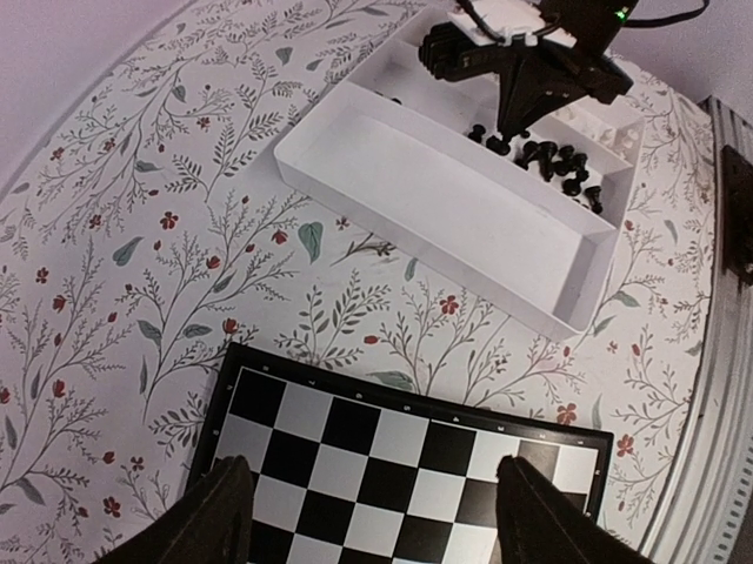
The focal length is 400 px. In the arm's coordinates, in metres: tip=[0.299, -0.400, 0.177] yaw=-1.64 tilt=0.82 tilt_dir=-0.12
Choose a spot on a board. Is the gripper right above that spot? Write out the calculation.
Board: at (372, 472)
Going straight down, the gripper lands at: (362, 447)
Error right in the image: about 0.006 m
Error up in the image: about -0.017 m
Image right, in the arm's axes = (cos(yaw), sin(yaw)) = (cos(-1.64), sin(-1.64)) = (-0.069, -0.998)
Image up, in the arm's axes = (-sin(yaw), cos(yaw)) = (0.998, -0.069)
Move = error right * image right + error up * image up = 0.006 * (-0.069, -0.998) + (-0.017) * (0.998, -0.069) = (-0.017, -0.005) m
New position = tip + move = (0.299, -0.400) + (-0.017, -0.005) = (0.282, -0.405) m
Length of the move = sqrt((-0.017)^2 + (-0.005)^2) = 0.018 m
Lined up (within 0.02 m)? 0.018 < 0.02, so yes
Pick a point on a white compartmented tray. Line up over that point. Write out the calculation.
White compartmented tray: at (395, 167)
Going straight down, the gripper lands at: (362, 447)
Error right in the image: about 0.027 m
Error up in the image: about 0.216 m
Image right, in the arm's axes = (cos(yaw), sin(yaw)) = (cos(-1.64), sin(-1.64)) = (-0.069, -0.998)
Image up, in the arm's axes = (-sin(yaw), cos(yaw)) = (0.998, -0.069)
Move = error right * image right + error up * image up = 0.027 * (-0.069, -0.998) + 0.216 * (0.998, -0.069) = (0.214, -0.042) m
New position = tip + move = (0.299, -0.400) + (0.214, -0.042) = (0.513, -0.442) m
Length of the move = sqrt(0.214^2 + (-0.042)^2) = 0.218 m
Lined up before moving (within 0.02 m)? 0.218 >= 0.02, so no
